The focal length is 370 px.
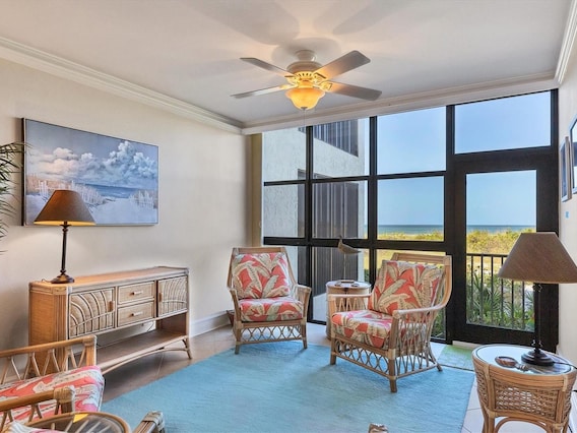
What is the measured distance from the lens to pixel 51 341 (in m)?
2.63

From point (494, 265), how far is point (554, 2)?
235cm

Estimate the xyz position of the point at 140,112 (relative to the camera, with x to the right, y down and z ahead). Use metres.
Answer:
(-1.50, -1.06, 3.77)

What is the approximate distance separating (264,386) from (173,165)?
2.51 meters

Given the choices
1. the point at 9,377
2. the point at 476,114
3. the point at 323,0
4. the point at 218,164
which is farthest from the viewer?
the point at 218,164

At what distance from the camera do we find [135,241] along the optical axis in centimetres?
370

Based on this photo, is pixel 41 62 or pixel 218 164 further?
pixel 218 164

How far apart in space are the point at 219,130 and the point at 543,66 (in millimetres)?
3491

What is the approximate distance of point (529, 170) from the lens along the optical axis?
344 cm

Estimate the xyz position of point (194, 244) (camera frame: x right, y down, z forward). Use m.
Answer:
(-1.11, 0.33, 4.37)

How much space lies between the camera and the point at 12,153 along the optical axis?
2.82 m

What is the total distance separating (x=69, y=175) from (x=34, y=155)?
0.29 m

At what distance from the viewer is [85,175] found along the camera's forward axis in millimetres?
3261

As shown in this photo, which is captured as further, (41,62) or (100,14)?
(41,62)

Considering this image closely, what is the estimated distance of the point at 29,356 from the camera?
2231 mm

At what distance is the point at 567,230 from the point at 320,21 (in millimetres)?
2463

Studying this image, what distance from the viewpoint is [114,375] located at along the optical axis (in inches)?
125

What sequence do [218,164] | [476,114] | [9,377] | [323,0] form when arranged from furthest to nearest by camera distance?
[218,164] → [476,114] → [9,377] → [323,0]

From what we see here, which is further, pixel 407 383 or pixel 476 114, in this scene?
pixel 476 114

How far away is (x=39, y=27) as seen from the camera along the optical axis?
2.56 meters

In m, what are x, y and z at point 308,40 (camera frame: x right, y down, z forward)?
(0.15, -1.30, 2.69)

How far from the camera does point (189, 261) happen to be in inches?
169

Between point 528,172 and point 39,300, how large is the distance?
4.32 metres
